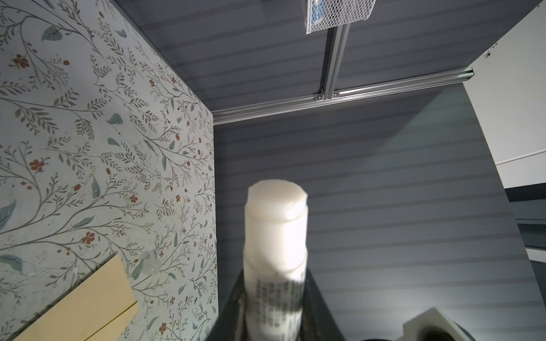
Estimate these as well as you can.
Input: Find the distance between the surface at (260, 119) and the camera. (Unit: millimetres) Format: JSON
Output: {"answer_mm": 773}
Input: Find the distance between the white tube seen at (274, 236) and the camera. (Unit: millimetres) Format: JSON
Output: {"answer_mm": 64}
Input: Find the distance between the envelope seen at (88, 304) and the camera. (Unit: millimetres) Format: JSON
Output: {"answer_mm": 258}
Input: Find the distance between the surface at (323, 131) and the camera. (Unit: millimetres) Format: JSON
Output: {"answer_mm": 719}
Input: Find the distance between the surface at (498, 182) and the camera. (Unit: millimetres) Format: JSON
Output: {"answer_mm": 593}
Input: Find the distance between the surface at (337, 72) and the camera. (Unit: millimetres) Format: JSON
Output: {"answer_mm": 591}
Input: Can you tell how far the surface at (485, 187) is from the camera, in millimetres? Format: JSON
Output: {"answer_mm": 595}
